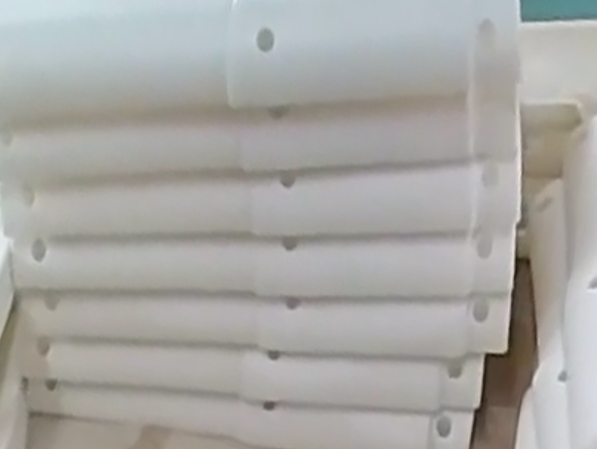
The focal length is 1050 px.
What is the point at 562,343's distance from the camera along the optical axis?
39.8 cm

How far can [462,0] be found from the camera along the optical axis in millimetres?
360

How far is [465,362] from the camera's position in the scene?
1.448 ft

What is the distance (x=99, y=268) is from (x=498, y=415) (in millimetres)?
193

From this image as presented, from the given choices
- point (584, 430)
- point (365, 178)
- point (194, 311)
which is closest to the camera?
point (584, 430)

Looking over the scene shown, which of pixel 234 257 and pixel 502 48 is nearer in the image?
pixel 502 48

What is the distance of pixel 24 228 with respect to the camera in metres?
0.419

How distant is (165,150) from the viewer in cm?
39.0

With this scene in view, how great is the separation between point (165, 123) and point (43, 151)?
5.0 cm

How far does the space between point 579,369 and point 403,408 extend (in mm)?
101

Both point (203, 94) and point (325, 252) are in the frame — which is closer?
point (203, 94)

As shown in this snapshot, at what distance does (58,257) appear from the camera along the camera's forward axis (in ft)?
1.409

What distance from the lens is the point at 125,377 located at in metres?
0.469

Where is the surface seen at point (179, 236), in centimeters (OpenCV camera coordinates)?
(-4.7, 0.5, 41.5)

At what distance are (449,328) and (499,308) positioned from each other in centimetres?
2.2

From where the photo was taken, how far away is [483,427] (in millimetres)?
481

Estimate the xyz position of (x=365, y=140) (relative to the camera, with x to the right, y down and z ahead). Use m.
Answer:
(0.024, -0.030, 0.378)

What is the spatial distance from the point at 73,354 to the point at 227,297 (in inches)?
3.36

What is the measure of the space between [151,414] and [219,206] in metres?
0.126

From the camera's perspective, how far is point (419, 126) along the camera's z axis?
374 mm

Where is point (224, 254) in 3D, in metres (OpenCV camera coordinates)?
(-0.030, 0.012, 0.418)

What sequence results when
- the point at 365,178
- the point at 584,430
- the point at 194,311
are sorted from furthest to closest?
the point at 194,311 → the point at 365,178 → the point at 584,430

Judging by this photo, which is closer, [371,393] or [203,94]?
[203,94]
